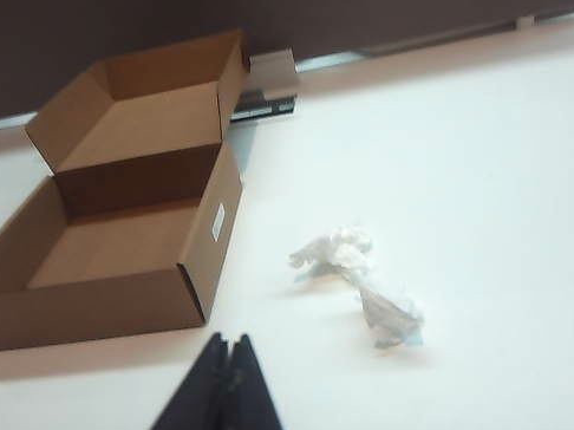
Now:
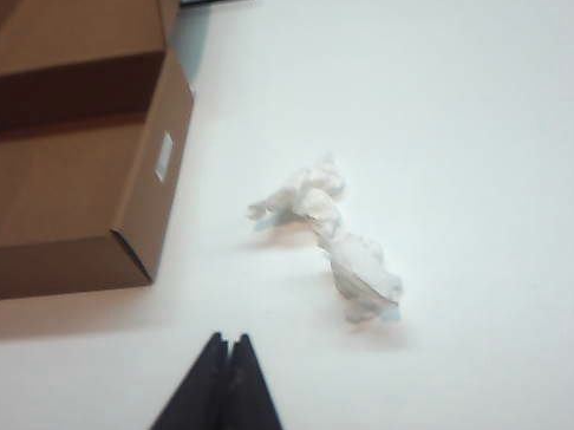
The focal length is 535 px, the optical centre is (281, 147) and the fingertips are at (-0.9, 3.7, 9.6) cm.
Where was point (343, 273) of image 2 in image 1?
[370, 297]
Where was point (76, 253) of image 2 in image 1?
[145, 287]
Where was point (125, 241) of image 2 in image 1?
[188, 275]
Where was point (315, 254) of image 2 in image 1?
[348, 298]
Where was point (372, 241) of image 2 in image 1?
[397, 280]
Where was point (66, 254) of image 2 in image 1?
[137, 289]
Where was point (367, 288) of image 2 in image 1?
[391, 307]
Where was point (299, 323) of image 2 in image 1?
[333, 350]
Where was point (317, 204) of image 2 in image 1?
[347, 256]
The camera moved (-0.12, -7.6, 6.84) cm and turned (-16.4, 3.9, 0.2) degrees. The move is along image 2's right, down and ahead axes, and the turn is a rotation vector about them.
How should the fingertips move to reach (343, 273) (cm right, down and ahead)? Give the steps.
In image 1: (370, 297)
Lens distortion: small
With the camera's turn undone = (370, 297) rotated by (16.4, -3.9, -0.2) degrees = (330, 139)
Parallax in y = 139 - 273 = -134 px
Pixels from centre = 139 - 147 = -8 px
Depth = (focal length * move down - pixels from centre * move ahead) / parallax = (535 * (-7.6) - (-8) * 6.84) / (-134) = (-4066 - (-54.72)) / (-134) = -4011.28 / (-134) = 29.9 cm
Right of the camera = (x - centre x) * depth / focal length = (343 - 281) * 29.9 / 535 = 3.5 cm
Down from the camera = (y - centre y) * depth / focal length = (273 - 147) * 29.9 / 535 = 7.0 cm
Offset = (right, down, depth) - fingertips = (3.5, 7.0, 29.9) - (-0.9, 3.7, 9.6) = (4.4, 3.3, 20.3) cm
Would the fingertips close on that exact spot? no
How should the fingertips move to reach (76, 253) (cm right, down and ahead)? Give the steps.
In image 1: (145, 287)
Lens distortion: small
With the camera's turn undone = (145, 287) rotated by (16.4, -3.9, -0.2) degrees = (111, 132)
Parallax in y = 132 - 253 = -121 px
Pixels from centre = 132 - 147 = -15 px
Depth = (focal length * move down - pixels from centre * move ahead) / parallax = (535 * (-7.6) - (-15) * 6.84) / (-121) = (-4066 - (-102.6)) / (-121) = -3963.4 / (-121) = 32.8 cm
Right of the camera = (x - centre x) * depth / focal length = (76 - 281) * 32.8 / 535 = -12.6 cm
Down from the camera = (y - centre y) * depth / focal length = (253 - 147) * 32.8 / 535 = 6.5 cm
Offset = (right, down, depth) - fingertips = (-12.6, 6.5, 32.8) - (-0.9, 3.7, 9.6) = (-11.7, 2.8, 23.2) cm
Would the fingertips close on that exact spot? no
